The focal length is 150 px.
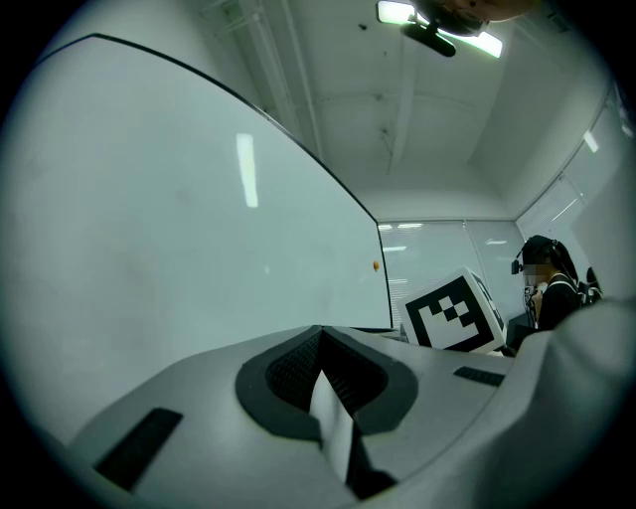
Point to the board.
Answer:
(148,248)

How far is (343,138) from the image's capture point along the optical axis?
75.80 inches

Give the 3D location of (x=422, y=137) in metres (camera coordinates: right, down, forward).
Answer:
(1.586, -1.783, 1.698)

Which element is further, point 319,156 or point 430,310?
point 319,156

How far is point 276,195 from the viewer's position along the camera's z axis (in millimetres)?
233

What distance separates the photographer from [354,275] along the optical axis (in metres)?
0.350

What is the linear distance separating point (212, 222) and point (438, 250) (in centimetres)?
207.0

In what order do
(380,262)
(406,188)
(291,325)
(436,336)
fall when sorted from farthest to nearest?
1. (406,188)
2. (380,262)
3. (291,325)
4. (436,336)

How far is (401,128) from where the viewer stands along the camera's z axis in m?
1.571

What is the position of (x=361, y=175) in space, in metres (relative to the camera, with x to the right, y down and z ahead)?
(0.642, -1.211, 2.142)

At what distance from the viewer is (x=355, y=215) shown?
18.57 inches

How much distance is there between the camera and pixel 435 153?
187.0 cm

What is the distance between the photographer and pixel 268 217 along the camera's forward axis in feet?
0.688

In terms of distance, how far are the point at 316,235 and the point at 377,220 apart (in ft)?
5.647

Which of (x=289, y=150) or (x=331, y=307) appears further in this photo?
(x=289, y=150)

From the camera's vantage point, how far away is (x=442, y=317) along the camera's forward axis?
0.295 feet

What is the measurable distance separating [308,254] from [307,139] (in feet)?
7.508

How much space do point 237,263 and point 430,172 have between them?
2.876m
